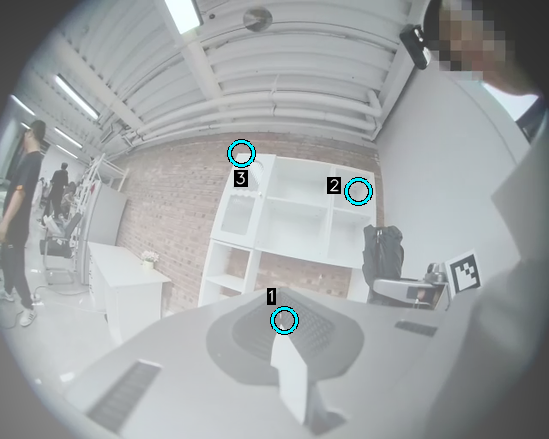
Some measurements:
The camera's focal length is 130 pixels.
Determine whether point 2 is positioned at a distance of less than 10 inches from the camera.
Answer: no
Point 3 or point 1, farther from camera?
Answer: point 3
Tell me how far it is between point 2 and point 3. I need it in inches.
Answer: 47.3 inches
